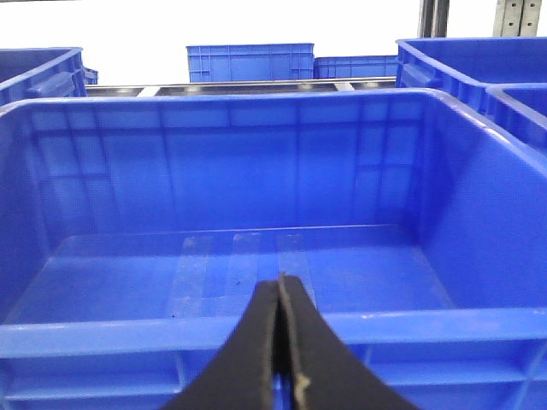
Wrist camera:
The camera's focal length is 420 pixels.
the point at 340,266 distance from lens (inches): 16
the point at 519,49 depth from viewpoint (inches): 26
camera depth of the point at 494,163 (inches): 12
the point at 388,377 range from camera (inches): 6
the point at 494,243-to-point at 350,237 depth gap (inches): 6
